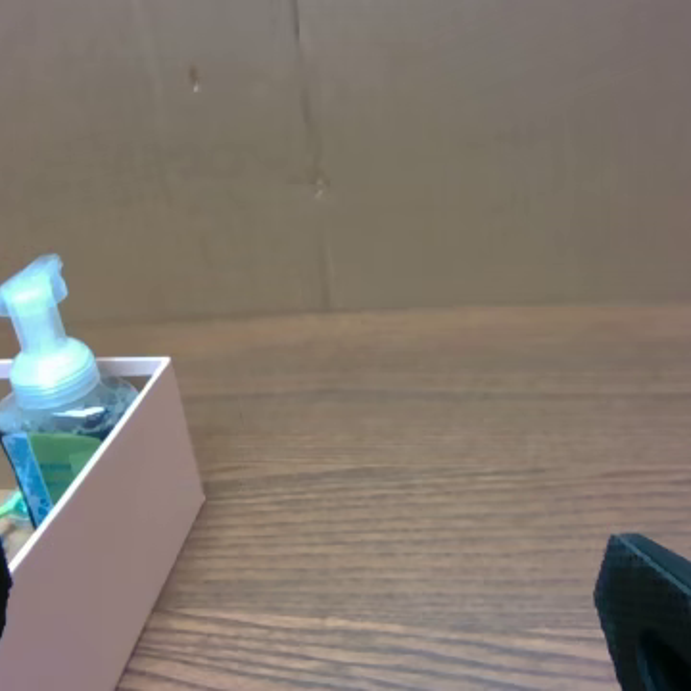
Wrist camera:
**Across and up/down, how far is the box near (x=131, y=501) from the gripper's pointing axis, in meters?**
left 0.081, down 0.128

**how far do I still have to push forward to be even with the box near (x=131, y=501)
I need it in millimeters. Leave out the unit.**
174

